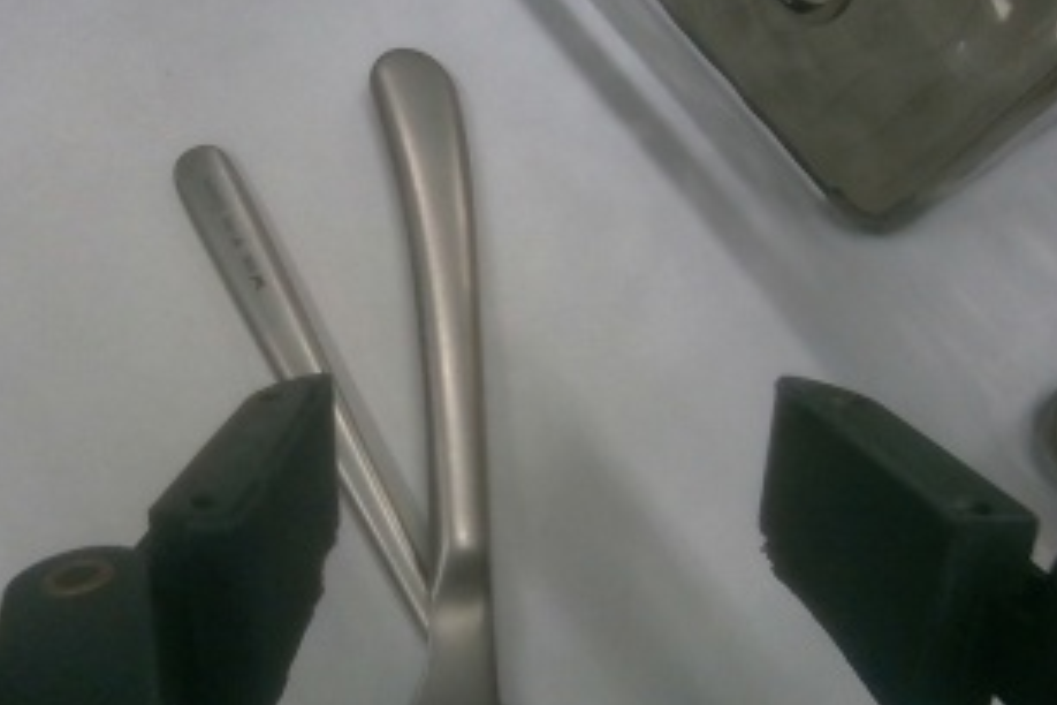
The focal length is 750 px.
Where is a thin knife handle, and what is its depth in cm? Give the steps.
Position in the image: (222, 209)
Edge pixels: (191, 150), (427, 596)
Span in pixels = sqrt((427 - 191)^2 + (596 - 150)^2) = 505 px
Real span ≈ 10.8 cm
Distance from the camera = focal length * real span / span in pixels = 750 * 10.8 / 505 = 16.0 cm
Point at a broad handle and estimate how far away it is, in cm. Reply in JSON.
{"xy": [416, 91], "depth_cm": 16.2}
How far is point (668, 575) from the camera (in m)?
0.14
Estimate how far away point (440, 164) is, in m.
0.16
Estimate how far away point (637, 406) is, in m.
0.15
